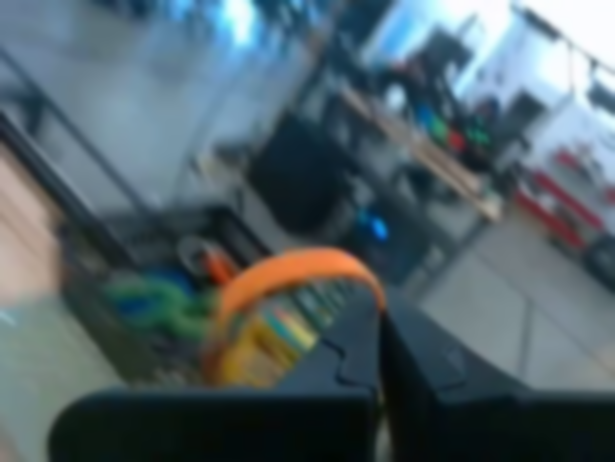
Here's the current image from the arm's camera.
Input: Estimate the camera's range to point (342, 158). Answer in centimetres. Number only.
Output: 252
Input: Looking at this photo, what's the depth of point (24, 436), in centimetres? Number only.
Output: 21
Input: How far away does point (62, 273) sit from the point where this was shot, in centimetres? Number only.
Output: 27
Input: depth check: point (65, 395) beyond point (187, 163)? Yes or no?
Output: no
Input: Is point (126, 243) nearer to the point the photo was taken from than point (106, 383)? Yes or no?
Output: no
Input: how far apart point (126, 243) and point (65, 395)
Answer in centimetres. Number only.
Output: 11
